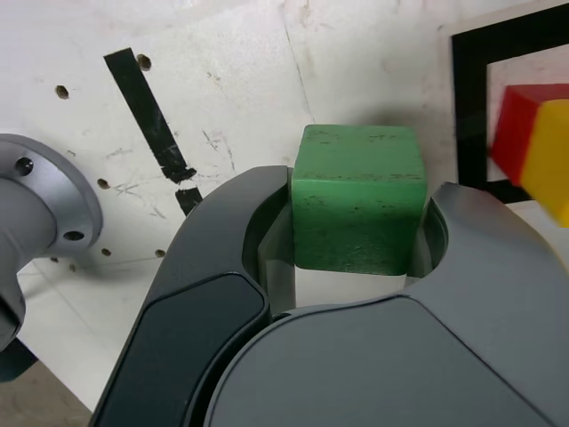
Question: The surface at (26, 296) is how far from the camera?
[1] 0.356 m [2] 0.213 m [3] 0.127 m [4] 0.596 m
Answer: 1

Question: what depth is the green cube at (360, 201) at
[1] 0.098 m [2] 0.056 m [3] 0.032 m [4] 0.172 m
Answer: 1

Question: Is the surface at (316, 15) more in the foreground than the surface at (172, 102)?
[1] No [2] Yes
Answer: 2

